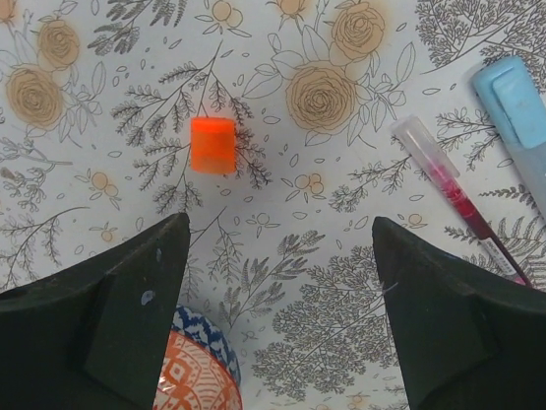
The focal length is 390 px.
If the orange-red cap at <211, 133> were moved to the opposite side of the gripper, would it then be to the right of the gripper from the camera's view?
Yes.
If the orange-red cap at <211, 133> should be pushed away from the blue cap at <504, 85>, do the fingers go on its left or right side in the camera image?
Right.
